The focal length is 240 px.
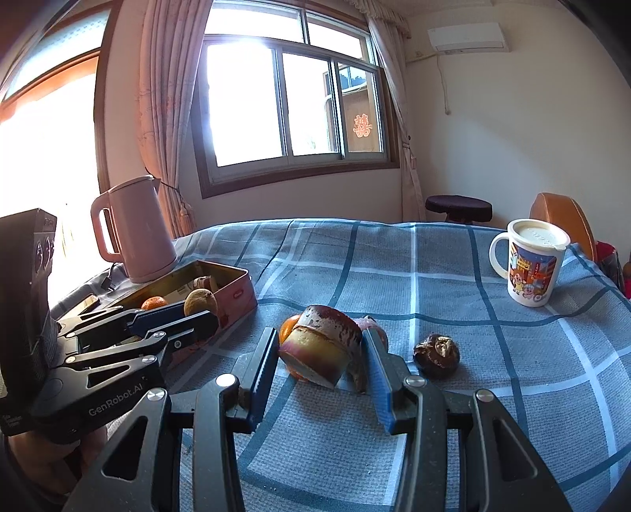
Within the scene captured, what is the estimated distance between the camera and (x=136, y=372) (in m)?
0.08

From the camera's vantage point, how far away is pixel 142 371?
84 millimetres

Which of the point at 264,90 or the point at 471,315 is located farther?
the point at 264,90

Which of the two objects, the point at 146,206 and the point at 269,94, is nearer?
the point at 146,206

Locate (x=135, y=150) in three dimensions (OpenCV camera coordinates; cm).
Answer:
(-89.0, -59.2, 81.9)

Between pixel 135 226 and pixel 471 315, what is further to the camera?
pixel 135 226

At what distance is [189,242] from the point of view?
0.55 metres

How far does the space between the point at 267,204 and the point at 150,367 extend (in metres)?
1.41

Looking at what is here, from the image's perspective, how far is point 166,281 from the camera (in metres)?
0.34

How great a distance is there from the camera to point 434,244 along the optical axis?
35.7cm

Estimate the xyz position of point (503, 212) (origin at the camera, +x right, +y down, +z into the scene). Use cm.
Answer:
(174.8, -55.2, 174.4)

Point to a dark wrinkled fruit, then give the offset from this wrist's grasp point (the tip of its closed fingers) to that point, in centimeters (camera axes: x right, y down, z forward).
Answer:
(437, 355), offset (9.9, 3.4, 4.8)

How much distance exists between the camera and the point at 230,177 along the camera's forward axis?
4.121 feet

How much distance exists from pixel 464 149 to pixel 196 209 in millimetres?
2327

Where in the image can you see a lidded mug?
[531,262]

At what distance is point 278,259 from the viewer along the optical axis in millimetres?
418

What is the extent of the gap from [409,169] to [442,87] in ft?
3.34

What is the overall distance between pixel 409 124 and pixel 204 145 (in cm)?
194.1

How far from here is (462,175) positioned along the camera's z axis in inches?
76.31
